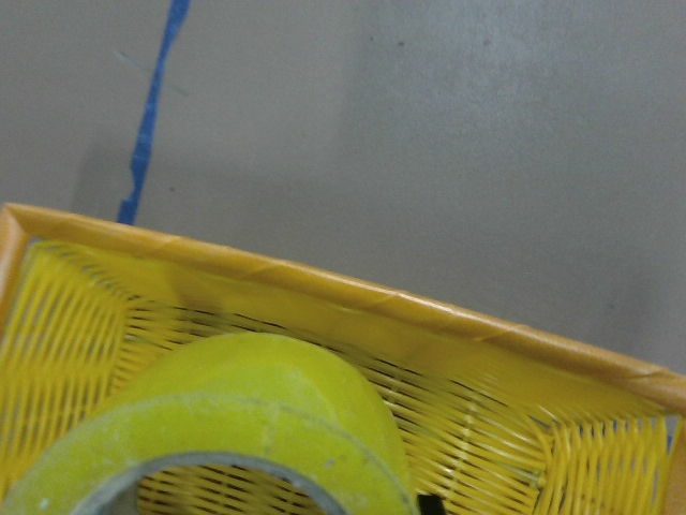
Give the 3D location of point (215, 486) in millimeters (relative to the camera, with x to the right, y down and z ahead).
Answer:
(-65, 116, 249)

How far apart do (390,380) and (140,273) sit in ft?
0.412

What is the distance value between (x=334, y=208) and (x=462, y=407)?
116 millimetres

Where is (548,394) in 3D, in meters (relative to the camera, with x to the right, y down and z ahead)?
(0.086, 0.058, 0.209)

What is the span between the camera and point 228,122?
0.259m

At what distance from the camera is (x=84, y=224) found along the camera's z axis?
7.62 inches

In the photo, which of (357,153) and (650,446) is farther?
(357,153)

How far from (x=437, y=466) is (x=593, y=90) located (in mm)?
197

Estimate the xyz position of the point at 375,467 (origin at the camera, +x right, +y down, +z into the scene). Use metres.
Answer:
(0.006, 0.042, 0.097)

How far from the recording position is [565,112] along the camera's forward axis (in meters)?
0.242

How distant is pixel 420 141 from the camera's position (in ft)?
0.817

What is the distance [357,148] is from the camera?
25.2cm

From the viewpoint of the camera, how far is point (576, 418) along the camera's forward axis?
216mm

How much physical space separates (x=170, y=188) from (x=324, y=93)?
9.4 cm

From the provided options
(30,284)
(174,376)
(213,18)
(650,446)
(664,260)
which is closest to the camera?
(174,376)

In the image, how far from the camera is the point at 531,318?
244 mm

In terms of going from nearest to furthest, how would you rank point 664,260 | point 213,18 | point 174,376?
point 174,376
point 664,260
point 213,18

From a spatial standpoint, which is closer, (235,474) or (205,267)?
(205,267)

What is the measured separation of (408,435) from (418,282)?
0.244ft

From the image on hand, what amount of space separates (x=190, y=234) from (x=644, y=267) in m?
0.228

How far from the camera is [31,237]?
20.1cm

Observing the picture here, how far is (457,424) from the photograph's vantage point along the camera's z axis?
23.8 centimetres
